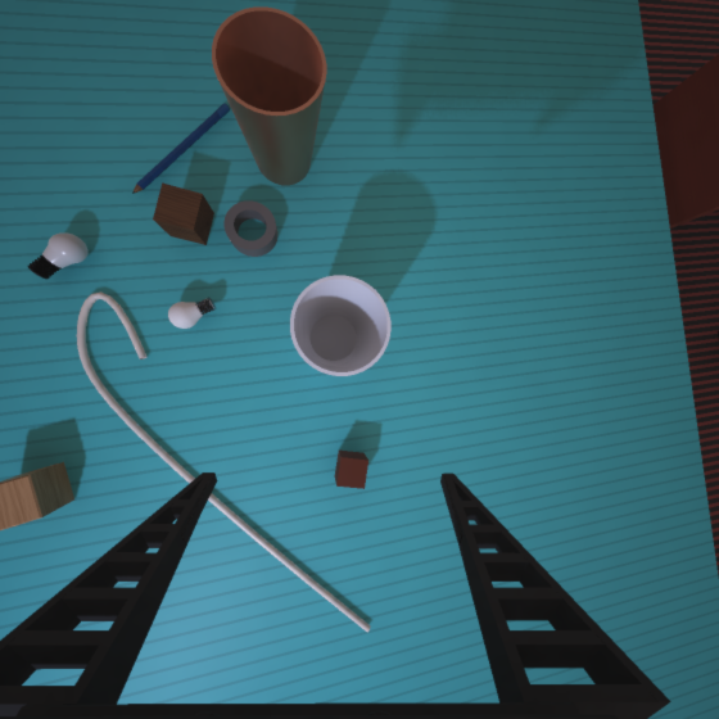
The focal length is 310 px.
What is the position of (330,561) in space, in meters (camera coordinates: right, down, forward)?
(-0.031, 0.218, 0.330)

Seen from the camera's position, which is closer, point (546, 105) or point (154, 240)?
point (154, 240)

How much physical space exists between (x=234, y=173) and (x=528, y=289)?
36.5 centimetres

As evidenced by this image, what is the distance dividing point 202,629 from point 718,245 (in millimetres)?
2554

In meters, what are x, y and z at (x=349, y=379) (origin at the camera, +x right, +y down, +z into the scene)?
(-0.011, 0.022, 0.340)

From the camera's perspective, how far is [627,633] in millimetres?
383

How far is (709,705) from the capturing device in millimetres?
398

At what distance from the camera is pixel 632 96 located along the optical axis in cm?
41.3

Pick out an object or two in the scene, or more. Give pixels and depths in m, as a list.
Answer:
- block [351, 469]: 0.308 m
- cup [340, 325]: 0.337 m
- bulb [189, 312]: 0.296 m

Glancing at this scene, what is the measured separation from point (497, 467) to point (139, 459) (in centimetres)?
38.9

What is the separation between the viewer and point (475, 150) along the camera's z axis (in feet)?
1.227

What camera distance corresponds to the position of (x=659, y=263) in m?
0.410

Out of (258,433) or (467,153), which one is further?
(467,153)

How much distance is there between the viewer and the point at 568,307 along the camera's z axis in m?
0.386

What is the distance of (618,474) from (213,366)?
19.90 inches

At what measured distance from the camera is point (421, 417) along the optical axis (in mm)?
352

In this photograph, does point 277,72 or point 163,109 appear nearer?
point 277,72

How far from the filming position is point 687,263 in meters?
1.561
